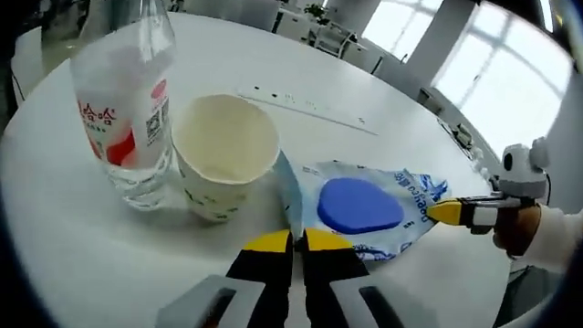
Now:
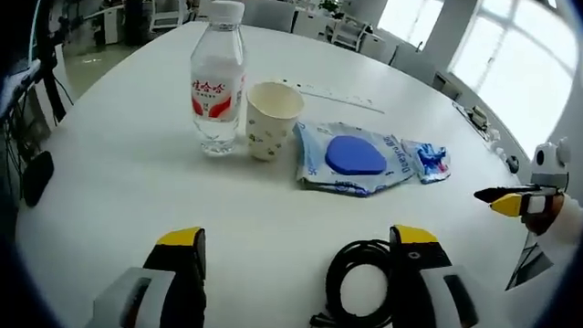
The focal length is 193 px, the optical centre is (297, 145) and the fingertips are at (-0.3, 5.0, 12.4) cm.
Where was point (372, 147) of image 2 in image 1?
[380, 191]
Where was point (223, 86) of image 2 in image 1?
[113, 112]
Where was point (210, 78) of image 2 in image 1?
[92, 95]
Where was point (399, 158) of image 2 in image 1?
[417, 202]
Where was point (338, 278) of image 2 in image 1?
out of view
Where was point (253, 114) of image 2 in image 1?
[182, 164]
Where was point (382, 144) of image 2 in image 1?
[394, 185]
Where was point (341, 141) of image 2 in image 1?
[338, 186]
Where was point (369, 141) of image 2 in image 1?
[374, 182]
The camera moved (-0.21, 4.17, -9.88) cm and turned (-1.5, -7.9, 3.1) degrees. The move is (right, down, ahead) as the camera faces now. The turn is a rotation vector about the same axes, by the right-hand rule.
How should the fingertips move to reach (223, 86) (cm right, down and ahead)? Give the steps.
Match in image 1: (113, 112)
Lens distortion: too large to triangulate
Estimated depth ≈ 16.0 cm
Right of the camera ≈ -6.6 cm
Down from the camera ≈ -5.3 cm
From the fingertips = (right, down, depth) - fingertips = (-6.6, -5.3, 16.0) - (-0.3, 5.0, 12.4) = (-6.3, -10.3, 3.6) cm
Is that point where the fingertips would close? no
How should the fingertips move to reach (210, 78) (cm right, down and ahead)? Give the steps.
Match in image 1: (92, 95)
Lens distortion: too large to triangulate
Estimated depth ≈ 15.1 cm
Right of the camera ≈ -7.7 cm
Down from the camera ≈ -5.9 cm
From the fingertips = (right, down, depth) - fingertips = (-7.7, -5.9, 15.1) - (-0.3, 5.0, 12.4) = (-7.4, -10.9, 2.7) cm
Is that point where the fingertips would close? no
